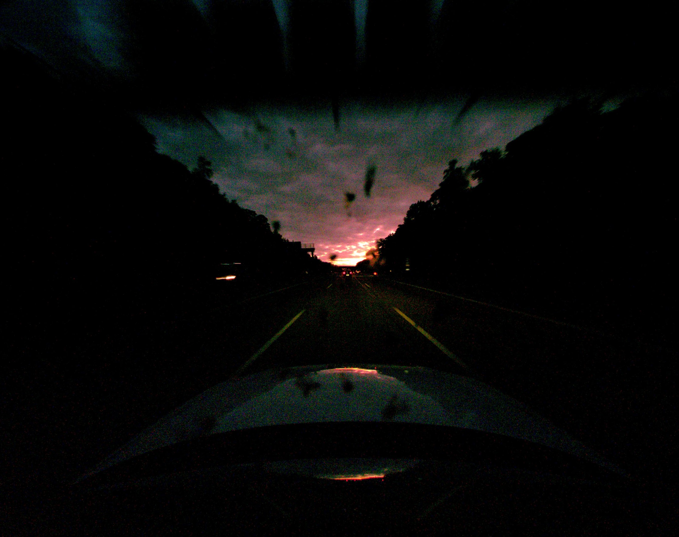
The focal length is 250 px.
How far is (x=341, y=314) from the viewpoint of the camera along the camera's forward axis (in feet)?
27.6

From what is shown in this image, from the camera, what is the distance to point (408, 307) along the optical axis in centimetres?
964

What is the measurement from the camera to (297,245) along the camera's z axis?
2219 inches

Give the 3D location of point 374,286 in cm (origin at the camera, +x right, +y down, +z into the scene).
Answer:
(256, 160, 2158)

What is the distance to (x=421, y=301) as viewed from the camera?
36.2ft

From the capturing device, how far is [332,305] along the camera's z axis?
1035cm

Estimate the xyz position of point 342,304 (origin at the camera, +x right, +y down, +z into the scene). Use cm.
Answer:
(-8, 158, 1089)

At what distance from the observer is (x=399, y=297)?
12.7 metres

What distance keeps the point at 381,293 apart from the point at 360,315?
7.31 metres

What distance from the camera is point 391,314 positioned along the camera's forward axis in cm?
827

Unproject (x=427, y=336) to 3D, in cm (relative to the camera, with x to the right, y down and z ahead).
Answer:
(182, 150, 560)

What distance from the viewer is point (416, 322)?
7.00m

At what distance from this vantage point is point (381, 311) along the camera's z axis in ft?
28.8

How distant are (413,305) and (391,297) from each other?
2.59 metres
